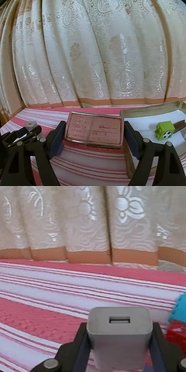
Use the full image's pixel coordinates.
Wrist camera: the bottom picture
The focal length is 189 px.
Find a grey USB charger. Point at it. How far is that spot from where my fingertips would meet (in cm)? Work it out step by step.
Where the fingertips would meet: at (118, 329), depth ≈ 13.1 cm
Grey USB charger: at (120, 340), depth ≈ 10.3 cm
Forward = object depth − fingertip depth = 10.3 − 13.1 = -2.8 cm
Right of the fingertips ≈ 0.1 cm
Down from the fingertips ≈ -0.1 cm
Distance = √(forward² + right² + down²) = √((-2.8)² + 0.1² + (-0.1)²) = 2.8 cm
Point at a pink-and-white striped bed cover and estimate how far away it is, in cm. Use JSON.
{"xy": [1, 316], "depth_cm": 24.3}
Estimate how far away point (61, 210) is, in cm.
33.2
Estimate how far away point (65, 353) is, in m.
0.086
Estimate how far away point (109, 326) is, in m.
0.104
